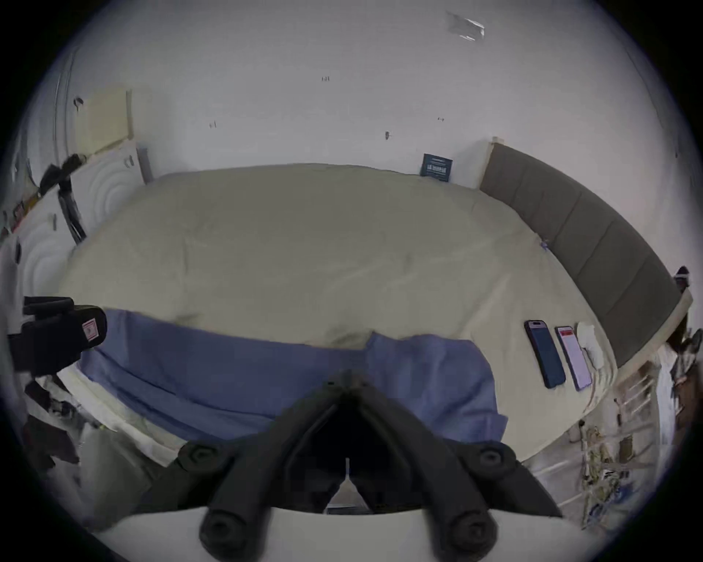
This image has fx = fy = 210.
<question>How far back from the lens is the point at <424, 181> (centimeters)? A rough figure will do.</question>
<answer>About 88 centimeters.</answer>
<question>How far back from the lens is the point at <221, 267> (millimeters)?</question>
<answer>About 344 millimeters.</answer>
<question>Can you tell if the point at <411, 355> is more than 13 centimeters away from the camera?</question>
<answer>Yes.</answer>
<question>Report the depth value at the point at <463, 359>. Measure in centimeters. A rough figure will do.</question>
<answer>About 22 centimeters.</answer>
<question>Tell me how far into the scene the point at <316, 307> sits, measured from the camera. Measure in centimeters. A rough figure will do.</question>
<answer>About 31 centimeters.</answer>
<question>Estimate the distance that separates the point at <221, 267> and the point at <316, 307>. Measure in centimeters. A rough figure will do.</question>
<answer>About 21 centimeters.</answer>
